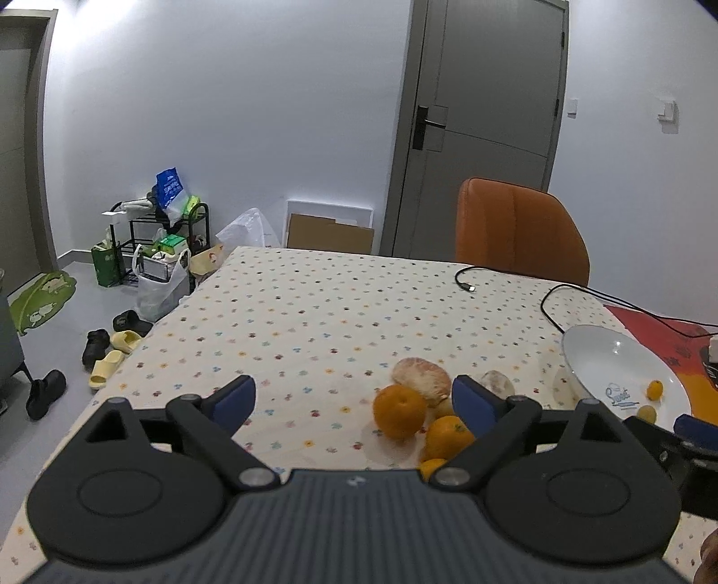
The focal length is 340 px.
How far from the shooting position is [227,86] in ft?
4.56

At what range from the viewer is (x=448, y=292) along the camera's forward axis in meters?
0.48

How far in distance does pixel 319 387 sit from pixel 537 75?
6.165ft

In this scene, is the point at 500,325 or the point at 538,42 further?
the point at 538,42

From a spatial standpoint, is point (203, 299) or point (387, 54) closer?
point (203, 299)

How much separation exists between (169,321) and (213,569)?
14.09 inches

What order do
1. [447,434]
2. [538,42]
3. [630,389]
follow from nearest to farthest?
[447,434] < [630,389] < [538,42]

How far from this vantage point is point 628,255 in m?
0.94

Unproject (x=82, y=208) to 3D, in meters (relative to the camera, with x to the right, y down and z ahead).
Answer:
(-1.912, -0.648, 1.688)

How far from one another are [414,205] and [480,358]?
4.706ft

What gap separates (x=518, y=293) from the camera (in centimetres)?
51.3

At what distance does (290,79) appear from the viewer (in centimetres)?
138.2

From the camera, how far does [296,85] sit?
1.40 meters

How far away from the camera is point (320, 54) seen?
1318 millimetres

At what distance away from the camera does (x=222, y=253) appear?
1.63 meters

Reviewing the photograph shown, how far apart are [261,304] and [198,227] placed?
1588 mm

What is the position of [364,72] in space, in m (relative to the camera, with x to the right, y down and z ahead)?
(0.043, -1.116, 1.359)

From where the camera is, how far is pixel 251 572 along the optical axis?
0.113ft

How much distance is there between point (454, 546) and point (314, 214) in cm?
172.2

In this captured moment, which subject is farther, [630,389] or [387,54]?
[387,54]

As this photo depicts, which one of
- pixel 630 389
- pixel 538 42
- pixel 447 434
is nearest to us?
pixel 447 434

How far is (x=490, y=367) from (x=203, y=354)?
297 millimetres

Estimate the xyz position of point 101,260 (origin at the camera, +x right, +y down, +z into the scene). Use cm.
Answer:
(-155.2, -24.5, 160.1)
